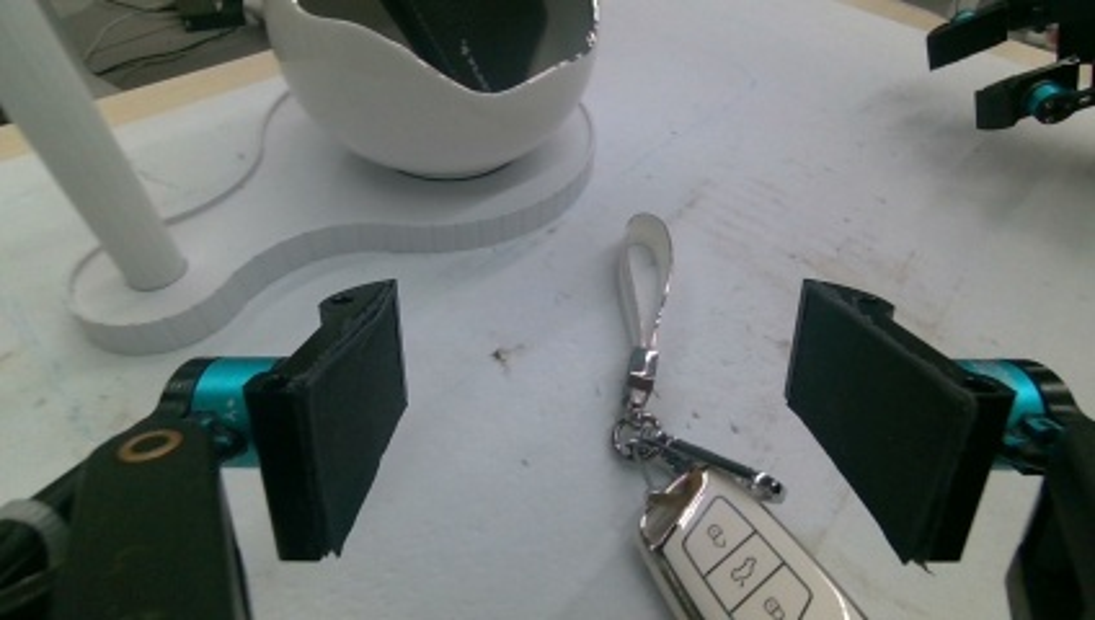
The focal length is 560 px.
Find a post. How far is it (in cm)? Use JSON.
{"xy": [91, 169], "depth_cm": 17.0}
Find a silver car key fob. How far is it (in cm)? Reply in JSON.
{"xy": [742, 559], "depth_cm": 15.0}
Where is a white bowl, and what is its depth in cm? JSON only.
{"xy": [445, 109], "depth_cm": 20.1}
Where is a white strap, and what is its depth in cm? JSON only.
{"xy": [646, 282], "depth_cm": 23.9}
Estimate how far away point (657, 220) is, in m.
0.243
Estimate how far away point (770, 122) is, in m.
0.342
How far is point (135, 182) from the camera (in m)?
0.183
